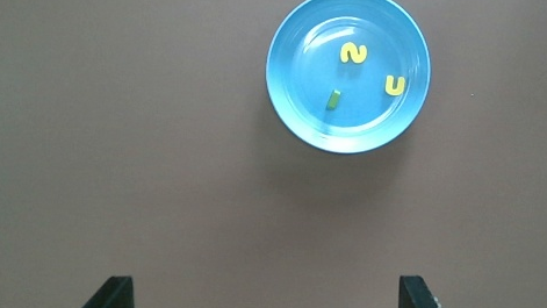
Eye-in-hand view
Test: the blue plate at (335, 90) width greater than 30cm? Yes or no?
no
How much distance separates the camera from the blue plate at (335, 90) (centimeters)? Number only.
55.9
